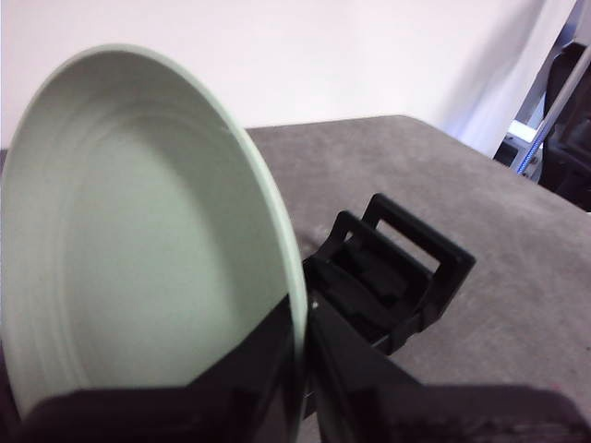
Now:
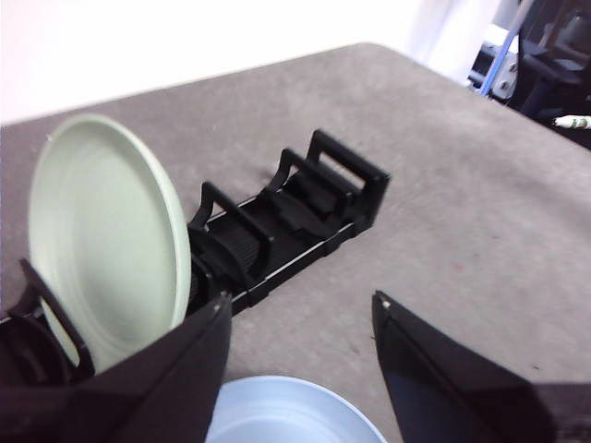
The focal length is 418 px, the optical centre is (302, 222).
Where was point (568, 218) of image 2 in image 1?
out of view
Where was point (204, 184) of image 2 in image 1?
hidden
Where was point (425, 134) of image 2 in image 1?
[479, 214]
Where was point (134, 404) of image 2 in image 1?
on the gripper
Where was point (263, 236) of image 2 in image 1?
hidden
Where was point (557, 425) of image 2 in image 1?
on the gripper
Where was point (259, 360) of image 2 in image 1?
out of view
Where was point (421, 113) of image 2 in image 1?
[471, 191]
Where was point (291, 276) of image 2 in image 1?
hidden
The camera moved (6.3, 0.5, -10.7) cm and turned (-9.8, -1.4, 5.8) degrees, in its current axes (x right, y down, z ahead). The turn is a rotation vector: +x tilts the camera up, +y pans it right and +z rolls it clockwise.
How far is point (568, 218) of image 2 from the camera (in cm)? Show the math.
Match in image 1: out of view, so can't triangulate
Estimated depth ≈ 60.3 cm
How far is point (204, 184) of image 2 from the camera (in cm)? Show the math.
Match in image 1: hidden, so can't triangulate
Estimated depth ≈ 42.6 cm
